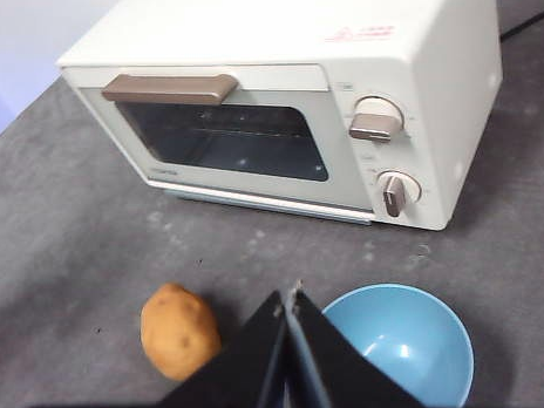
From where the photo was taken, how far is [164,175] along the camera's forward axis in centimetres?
60.7

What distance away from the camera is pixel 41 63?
1275 millimetres

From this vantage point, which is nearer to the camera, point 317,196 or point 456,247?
point 456,247

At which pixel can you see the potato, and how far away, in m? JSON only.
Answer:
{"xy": [179, 330], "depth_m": 0.438}

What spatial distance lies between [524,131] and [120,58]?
0.392 meters

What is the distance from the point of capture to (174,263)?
57.3 centimetres

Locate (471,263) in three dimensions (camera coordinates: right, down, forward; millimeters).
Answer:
(170, 50, 445)

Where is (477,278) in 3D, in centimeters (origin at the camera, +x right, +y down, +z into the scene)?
(17.0, 6.2, 43.4)

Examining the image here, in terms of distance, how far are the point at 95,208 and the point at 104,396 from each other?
0.910 ft

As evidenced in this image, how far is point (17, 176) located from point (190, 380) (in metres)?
0.825

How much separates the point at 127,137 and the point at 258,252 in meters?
0.192

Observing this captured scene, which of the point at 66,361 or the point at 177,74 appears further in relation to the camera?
the point at 66,361

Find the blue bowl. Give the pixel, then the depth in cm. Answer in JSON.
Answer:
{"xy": [405, 341], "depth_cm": 40.8}

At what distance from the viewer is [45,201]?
0.745m

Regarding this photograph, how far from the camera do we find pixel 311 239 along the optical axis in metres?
0.526

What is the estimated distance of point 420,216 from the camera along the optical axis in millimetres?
440

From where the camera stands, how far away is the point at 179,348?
1.418 ft

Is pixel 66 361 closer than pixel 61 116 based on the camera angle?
Yes

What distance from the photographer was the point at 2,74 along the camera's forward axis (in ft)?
4.503
